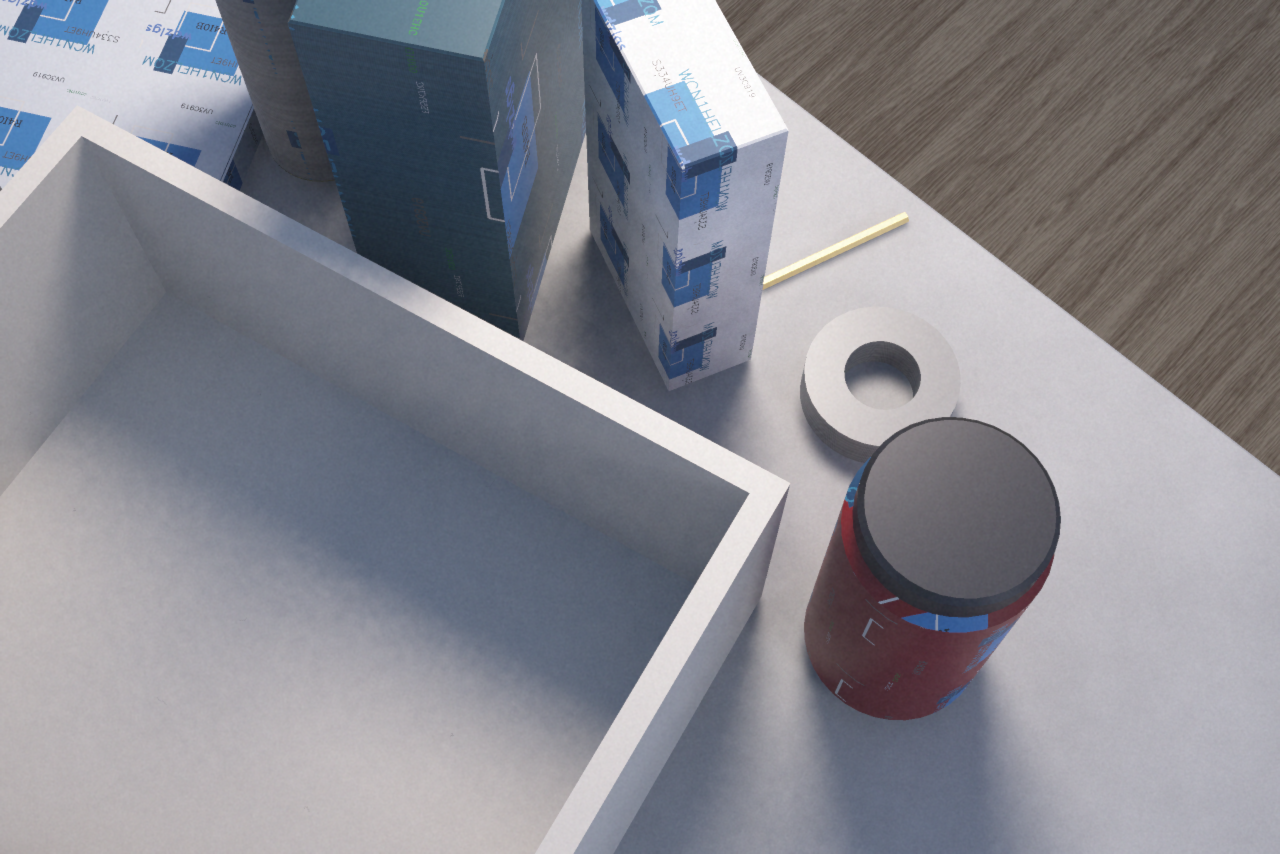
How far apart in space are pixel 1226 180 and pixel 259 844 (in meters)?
1.545

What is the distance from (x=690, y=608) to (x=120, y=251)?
0.293 meters

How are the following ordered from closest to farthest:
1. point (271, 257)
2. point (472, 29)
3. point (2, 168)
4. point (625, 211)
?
1. point (472, 29)
2. point (271, 257)
3. point (625, 211)
4. point (2, 168)

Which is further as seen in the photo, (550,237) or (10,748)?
(550,237)

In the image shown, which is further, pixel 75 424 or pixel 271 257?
pixel 75 424

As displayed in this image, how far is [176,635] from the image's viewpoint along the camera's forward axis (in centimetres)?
61.7

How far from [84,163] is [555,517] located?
227mm

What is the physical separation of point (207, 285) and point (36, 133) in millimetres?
126

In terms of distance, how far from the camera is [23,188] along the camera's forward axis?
0.565 meters

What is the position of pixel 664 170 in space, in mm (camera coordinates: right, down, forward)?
(8, -88, 536)

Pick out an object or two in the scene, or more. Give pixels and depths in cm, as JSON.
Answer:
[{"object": "box", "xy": [680, 177], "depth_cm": 51.9}]

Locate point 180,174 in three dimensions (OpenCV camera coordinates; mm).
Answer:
(-167, -92, 568)

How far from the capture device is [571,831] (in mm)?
472

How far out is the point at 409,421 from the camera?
0.650 metres

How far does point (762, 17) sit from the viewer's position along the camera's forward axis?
1905 millimetres

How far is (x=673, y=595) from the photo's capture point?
24.65 inches

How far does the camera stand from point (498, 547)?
63.4cm

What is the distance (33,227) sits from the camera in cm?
57.5
